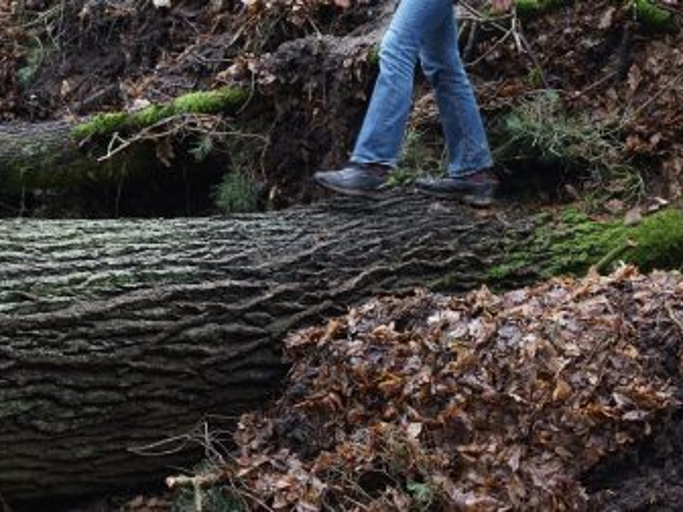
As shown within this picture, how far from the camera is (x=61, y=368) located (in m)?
4.97

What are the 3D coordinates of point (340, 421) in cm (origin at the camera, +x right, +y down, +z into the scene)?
(0, 58, 510)

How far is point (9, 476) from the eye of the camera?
5045 millimetres

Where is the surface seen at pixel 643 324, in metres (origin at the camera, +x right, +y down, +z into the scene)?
(1.00, 0.22, 4.80)

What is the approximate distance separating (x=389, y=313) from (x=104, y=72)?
3.78m

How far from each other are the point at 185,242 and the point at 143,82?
265cm

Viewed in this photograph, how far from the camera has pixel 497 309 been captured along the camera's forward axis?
5194 millimetres

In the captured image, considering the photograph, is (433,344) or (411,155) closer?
(433,344)

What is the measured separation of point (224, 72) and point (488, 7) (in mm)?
1368

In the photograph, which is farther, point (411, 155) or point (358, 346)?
point (411, 155)

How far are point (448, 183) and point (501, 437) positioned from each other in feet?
5.96

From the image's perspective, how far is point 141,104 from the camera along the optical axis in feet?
24.3

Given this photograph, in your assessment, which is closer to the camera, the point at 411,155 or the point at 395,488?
the point at 395,488

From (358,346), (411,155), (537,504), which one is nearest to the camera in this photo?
(537,504)

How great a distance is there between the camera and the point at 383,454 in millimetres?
4818

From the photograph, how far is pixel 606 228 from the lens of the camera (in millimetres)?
6345

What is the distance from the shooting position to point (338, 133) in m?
7.00

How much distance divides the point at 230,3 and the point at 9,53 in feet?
5.65

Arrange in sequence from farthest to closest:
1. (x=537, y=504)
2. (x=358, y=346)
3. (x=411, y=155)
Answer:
(x=411, y=155), (x=358, y=346), (x=537, y=504)

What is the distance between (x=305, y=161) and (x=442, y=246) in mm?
1344

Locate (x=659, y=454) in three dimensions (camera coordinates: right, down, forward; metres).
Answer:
(0.99, 0.62, 4.52)

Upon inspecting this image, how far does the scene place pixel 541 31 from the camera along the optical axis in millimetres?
7245

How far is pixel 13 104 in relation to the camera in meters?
8.97
